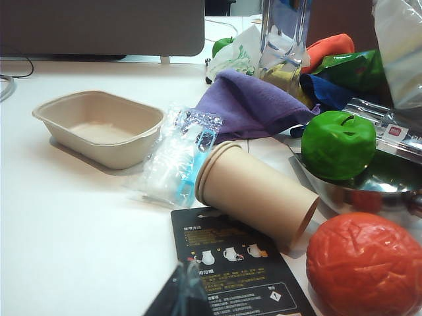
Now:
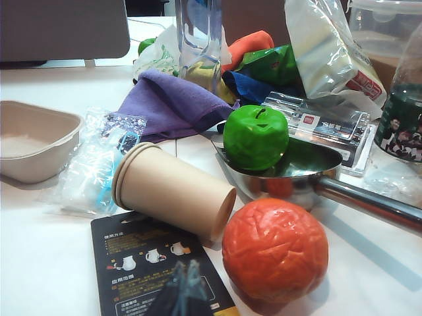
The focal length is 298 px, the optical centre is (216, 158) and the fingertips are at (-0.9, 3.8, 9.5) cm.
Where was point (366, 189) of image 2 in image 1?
out of view
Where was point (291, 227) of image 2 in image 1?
[393, 247]
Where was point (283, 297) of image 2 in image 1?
out of view
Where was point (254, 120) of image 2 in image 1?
[340, 127]
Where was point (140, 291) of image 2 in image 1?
[220, 288]
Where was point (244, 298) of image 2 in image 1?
[323, 310]
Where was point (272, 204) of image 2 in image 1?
[370, 219]
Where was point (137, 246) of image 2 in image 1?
[215, 242]
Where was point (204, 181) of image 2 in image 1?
[288, 186]
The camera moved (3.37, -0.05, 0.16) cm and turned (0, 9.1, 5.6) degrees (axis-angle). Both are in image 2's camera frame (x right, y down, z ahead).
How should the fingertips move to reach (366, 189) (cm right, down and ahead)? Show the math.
In image 1: out of view, so can't triangulate
Depth by eye ≈ 24.5 cm
Right of the camera = (x − centre x) × depth / focal length = (366 − 216) × 24.5 / 298 = 12.3 cm
Down from the camera = (y − centre y) × depth / focal length = (189 − 158) × 24.5 / 298 = 2.5 cm
Offset = (right, down, depth) − fingertips = (12.3, 2.5, 24.5) − (-0.9, 3.8, 9.5) = (13.2, -1.3, 15.0) cm
Between the fingers? no
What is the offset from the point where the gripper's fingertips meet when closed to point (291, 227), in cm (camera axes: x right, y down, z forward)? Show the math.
In image 1: (393, 247)
Lens distortion: small
Without the rotation = (393, 247) rotated by (0, -9.1, -5.6) degrees = (341, 226)
Disparity in x = 341 − 291 = 50 px
Pixels from centre = 341 − 216 = 125 px
Depth = (focal length × move right − pixels from centre × move ahead) / disparity = (298 × 3.37 − 125 × 0.16) / 50 = (1004.26 − 20) / 50 = 984.26 / 50 = 19.7 cm
Right of the camera = (x − centre x) × depth / focal length = (291 − 216) × 19.7 / 298 = 5.0 cm
Down from the camera = (y − centre y) × depth / focal length = (227 − 158) × 19.7 / 298 = 4.6 cm
Offset = (right, down, depth) − fingertips = (5.0, 4.6, 19.7) − (-0.9, 3.8, 9.5) = (5.9, 0.8, 10.2) cm
Between the fingers? no
